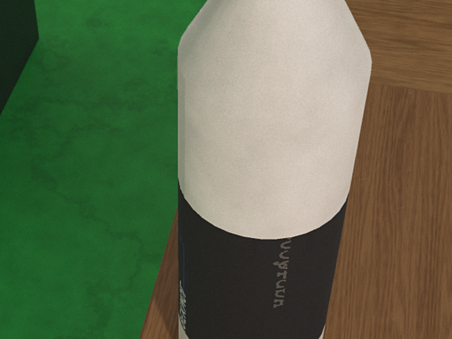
From where this photo was taken, how far away is pixel (398, 152) in metres? Roughly is fine. -> 0.74 metres
Which object lies further away from the lens, pixel (181, 199) or pixel (166, 284)? -> Pixel (166, 284)
Estimate how far from the lens pixel (344, 232) is. Use metres. Roughly is fine. -> 0.68 metres
